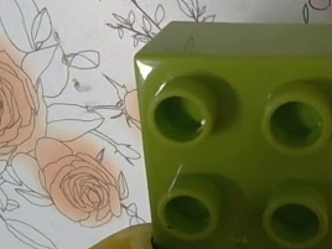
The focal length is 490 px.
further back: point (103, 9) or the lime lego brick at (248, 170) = point (103, 9)
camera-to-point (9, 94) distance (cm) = 16.1
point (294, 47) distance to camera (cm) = 7.4
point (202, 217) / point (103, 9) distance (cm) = 7.7
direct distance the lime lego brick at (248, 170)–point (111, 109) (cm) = 7.8
